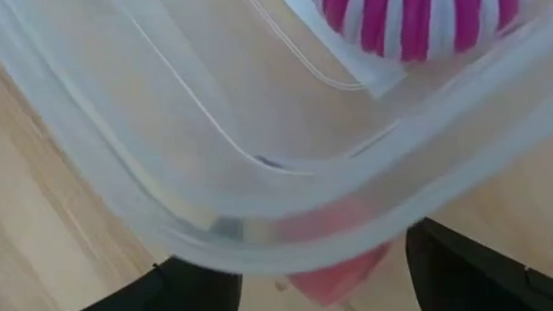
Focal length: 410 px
The spot at x=389, y=117 and the spot at x=105, y=168: which one is nearer to the camera? spot at x=389, y=117
Check whether the spot at x=546, y=139 lies at a greater depth than the spot at x=195, y=209. No.
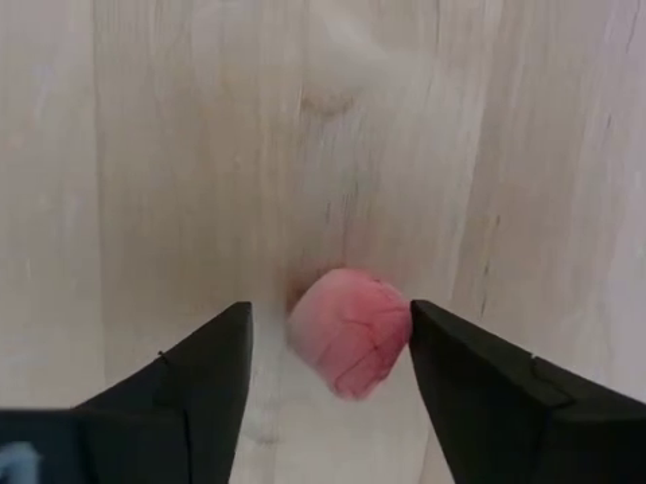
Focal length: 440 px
The spot at x=296, y=264 and the spot at x=572, y=430: which one is nearer to the camera? spot at x=572, y=430
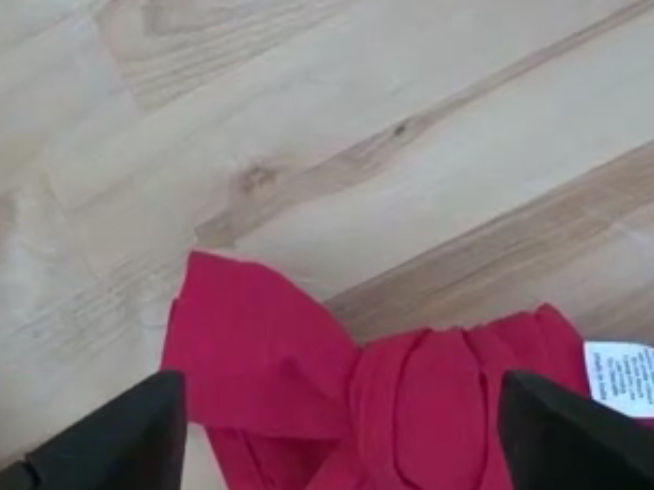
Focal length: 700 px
The spot at x=136, y=428 and the spot at x=50, y=413: which one is nearer to the camera? spot at x=136, y=428
